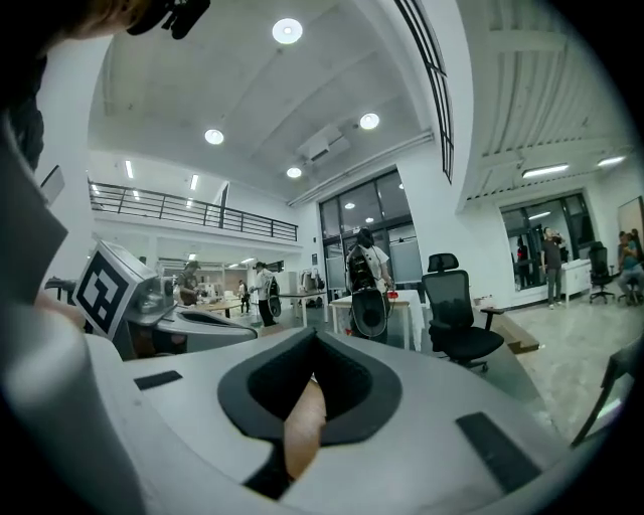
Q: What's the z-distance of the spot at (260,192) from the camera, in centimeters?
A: 526.7
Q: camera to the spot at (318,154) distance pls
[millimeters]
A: 3674
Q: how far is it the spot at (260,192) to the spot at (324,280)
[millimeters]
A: 4048
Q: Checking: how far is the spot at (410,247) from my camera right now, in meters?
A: 3.817
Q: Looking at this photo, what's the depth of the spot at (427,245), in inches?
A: 131.2
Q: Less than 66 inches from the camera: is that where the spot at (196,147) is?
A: No
